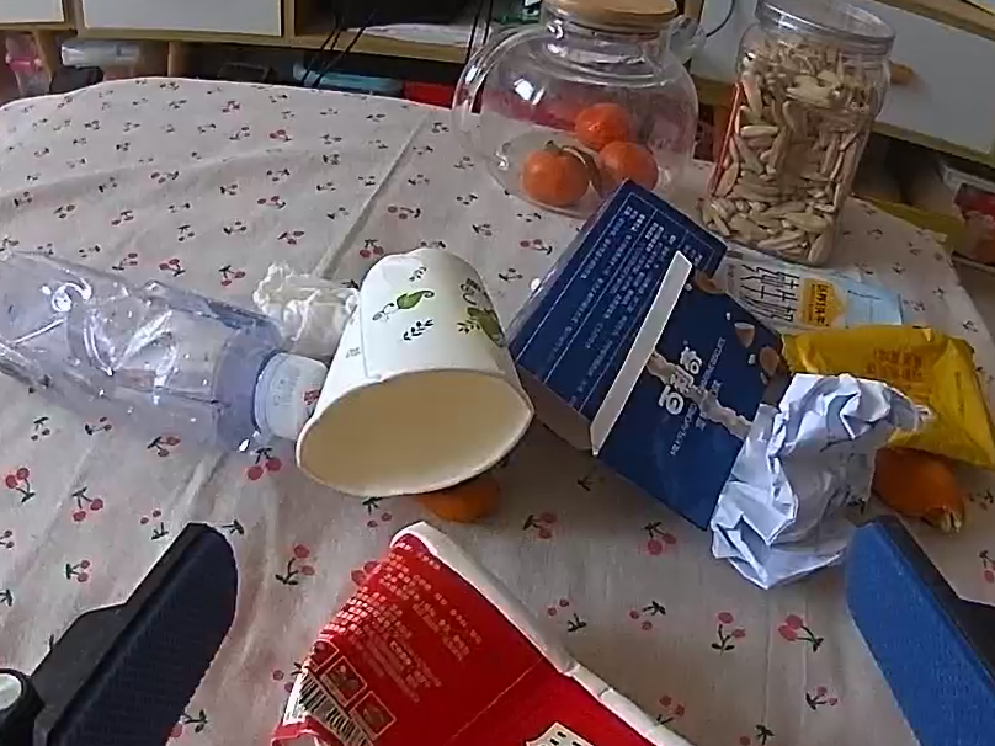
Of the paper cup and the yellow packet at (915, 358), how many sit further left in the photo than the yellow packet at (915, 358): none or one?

one

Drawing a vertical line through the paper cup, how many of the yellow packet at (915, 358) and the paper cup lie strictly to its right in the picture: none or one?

one

